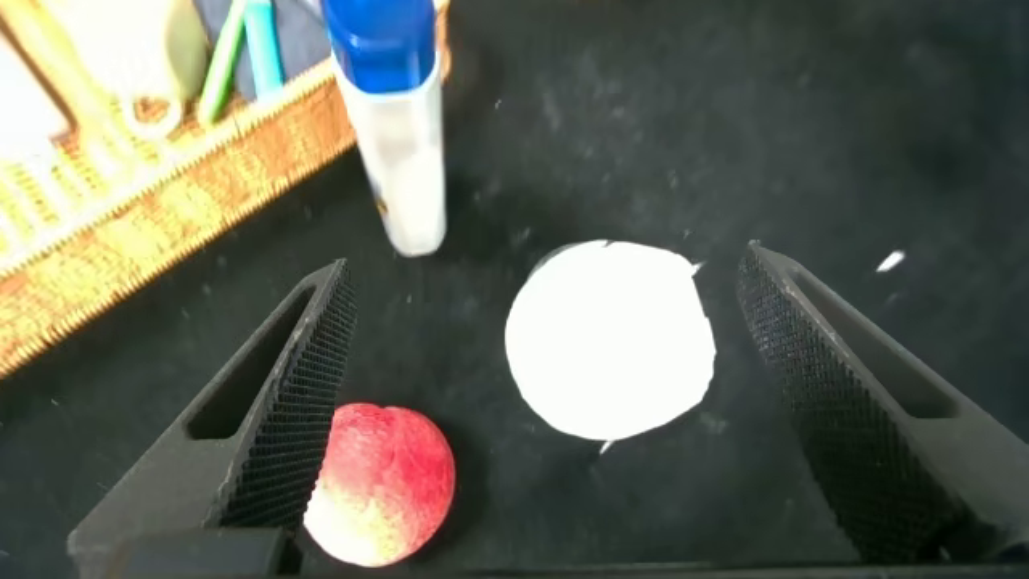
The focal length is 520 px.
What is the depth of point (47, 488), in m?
0.247
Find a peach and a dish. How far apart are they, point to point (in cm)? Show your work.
Peach: pixel (381, 481), depth ≈ 19.9 cm
Dish: pixel (611, 336), depth ≈ 26.2 cm
Offset across the image ≈ 11.3 cm
Depth offset = 26.2 - 19.9 = 6.3 cm
Total distance = sqrt(offset across the image^2 + depth offset^2) = sqrt(11.3^2 + 6.3^2) = 12.9 cm
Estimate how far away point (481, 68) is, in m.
0.336
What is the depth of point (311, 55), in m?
0.291
